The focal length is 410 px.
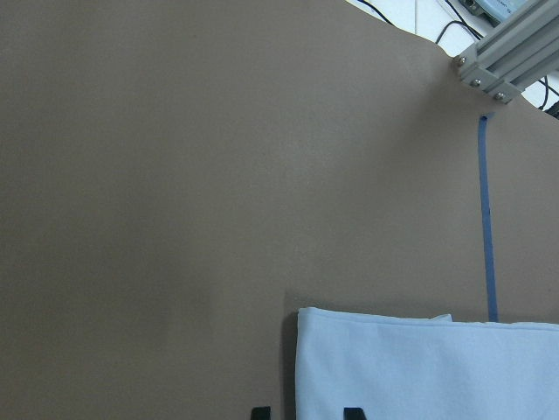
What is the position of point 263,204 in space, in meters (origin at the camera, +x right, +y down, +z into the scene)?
(-0.011, -0.005, 0.270)

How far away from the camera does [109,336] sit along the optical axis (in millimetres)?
207

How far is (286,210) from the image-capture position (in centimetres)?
27.5

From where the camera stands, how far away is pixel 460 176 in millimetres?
363

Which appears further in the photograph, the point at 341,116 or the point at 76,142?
the point at 341,116

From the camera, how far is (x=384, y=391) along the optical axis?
25.9cm

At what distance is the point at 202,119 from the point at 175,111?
18mm

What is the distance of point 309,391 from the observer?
0.783 ft

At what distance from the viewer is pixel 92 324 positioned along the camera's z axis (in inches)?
8.08

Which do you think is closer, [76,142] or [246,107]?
[76,142]

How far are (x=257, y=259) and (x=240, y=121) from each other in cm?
9.8

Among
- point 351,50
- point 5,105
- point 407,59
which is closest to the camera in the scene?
point 5,105

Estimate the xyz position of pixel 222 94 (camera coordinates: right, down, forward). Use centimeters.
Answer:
(-4.0, -8.2, 28.5)

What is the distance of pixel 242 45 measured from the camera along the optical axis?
1.009 ft

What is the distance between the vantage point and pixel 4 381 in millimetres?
183

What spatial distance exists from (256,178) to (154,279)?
0.309 feet

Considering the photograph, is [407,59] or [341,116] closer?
[341,116]

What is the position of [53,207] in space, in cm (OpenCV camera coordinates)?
(-12.0, -0.2, 21.6)

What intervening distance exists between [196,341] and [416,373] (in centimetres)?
15.2

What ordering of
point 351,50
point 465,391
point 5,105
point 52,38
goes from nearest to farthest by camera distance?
1. point 5,105
2. point 52,38
3. point 465,391
4. point 351,50

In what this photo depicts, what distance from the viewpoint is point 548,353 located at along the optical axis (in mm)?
333

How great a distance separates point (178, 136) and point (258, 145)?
0.056m

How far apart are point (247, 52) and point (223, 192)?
11.9 cm
